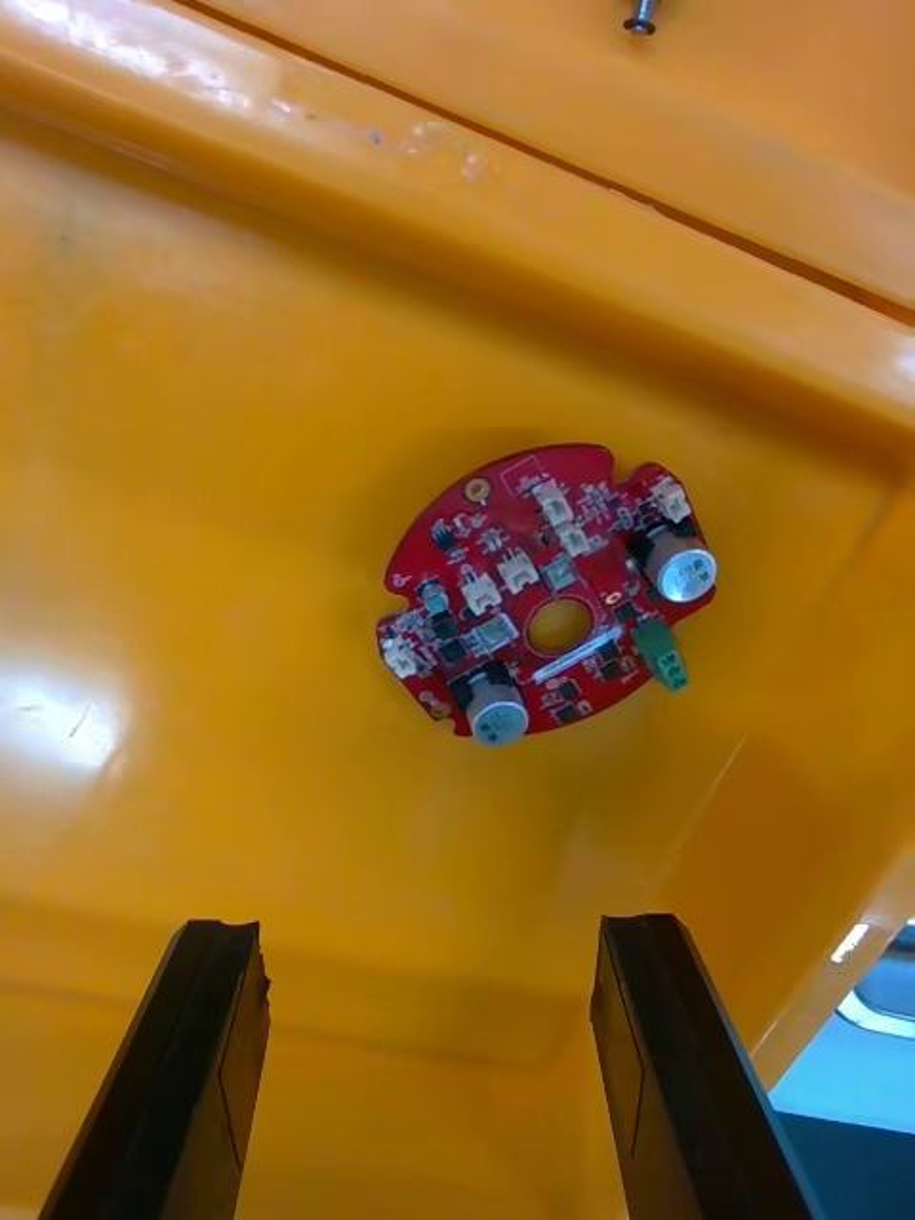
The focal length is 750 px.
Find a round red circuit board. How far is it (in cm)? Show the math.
Pixel: (548, 589)
Edge pixels: (377, 642), (702, 538)
Size in the image = √((702 - 377)² + (642 - 538)²) = 341 px
Real size ≈ 8.9 cm
Depth = focal length × real size / size in the image = 750 × 8.9 / 341 = 19.6 cm
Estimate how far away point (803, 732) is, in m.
0.221
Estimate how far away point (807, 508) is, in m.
0.210
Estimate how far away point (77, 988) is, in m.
0.262
